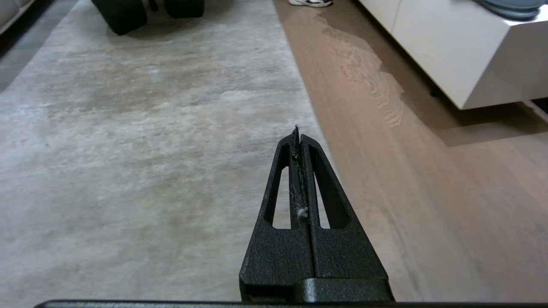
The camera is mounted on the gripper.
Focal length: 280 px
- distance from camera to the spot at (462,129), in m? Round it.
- 1.04 meters.
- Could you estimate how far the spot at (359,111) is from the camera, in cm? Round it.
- 112 centimeters.
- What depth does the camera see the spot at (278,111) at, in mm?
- 1139 millimeters.
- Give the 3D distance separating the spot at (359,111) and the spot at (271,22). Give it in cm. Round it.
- 91 centimeters.
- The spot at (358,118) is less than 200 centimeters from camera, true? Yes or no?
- Yes.
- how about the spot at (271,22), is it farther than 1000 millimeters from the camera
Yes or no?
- Yes.
